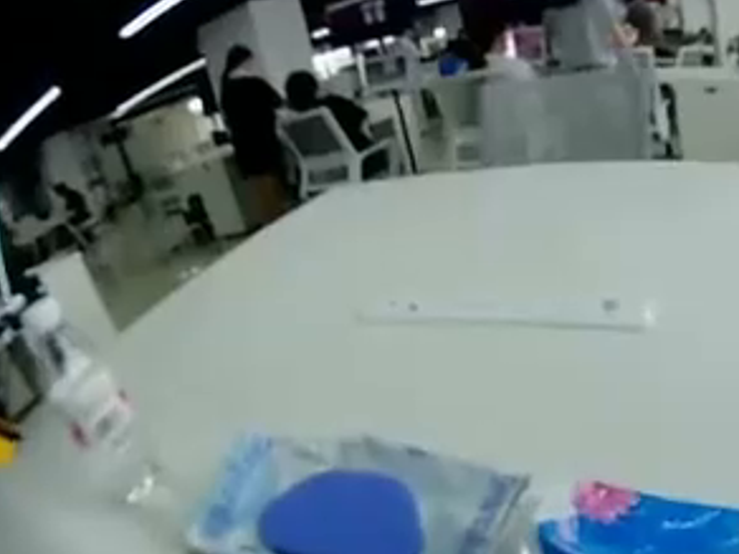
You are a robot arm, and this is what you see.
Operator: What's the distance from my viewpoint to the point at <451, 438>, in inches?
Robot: 13.7
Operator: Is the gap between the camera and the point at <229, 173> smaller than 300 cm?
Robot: Nope
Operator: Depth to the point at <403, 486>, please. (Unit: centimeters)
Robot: 30.2
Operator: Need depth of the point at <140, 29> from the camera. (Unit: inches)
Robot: 197.8
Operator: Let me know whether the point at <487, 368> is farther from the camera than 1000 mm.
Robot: Nope
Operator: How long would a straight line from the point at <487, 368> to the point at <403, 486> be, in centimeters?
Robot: 14.5
